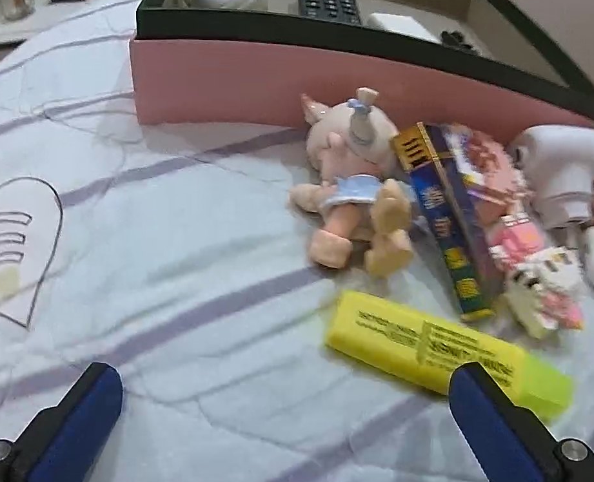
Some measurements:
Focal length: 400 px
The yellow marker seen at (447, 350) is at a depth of 12.4 cm.
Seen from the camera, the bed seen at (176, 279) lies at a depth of 13.1 cm.
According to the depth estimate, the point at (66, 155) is 15.1 cm from the camera.
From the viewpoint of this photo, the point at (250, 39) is 14.9 cm away.
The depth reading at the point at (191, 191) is 15.4 cm.
